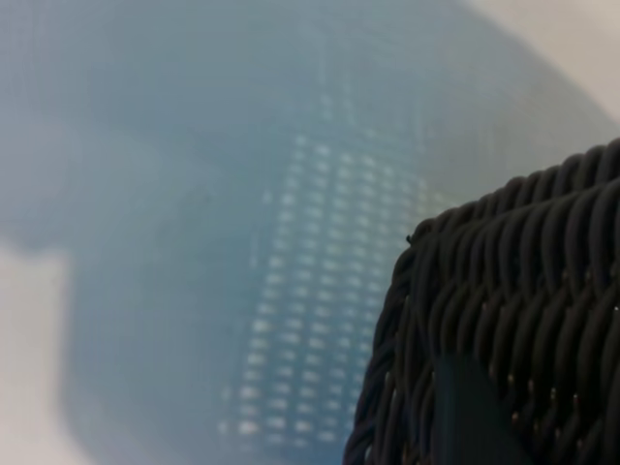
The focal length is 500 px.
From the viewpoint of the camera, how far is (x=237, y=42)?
0.24 metres

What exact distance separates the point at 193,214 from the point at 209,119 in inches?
1.78

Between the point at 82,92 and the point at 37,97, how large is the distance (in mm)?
17

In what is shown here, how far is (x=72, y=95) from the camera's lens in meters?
0.21

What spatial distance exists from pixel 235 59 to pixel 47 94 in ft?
0.27

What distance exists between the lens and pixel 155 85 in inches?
8.86

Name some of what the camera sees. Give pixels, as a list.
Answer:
- woven wall (523, 290)

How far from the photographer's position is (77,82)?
0.682 ft

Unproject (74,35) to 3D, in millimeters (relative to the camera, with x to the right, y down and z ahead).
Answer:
(-99, -75, 206)

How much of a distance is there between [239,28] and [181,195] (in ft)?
0.27

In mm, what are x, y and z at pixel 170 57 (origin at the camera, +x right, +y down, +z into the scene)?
(-66, -74, 229)

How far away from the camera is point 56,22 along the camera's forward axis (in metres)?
0.20

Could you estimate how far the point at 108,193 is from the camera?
0.21 m

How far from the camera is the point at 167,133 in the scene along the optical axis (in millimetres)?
227

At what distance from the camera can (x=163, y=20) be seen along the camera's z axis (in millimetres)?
227
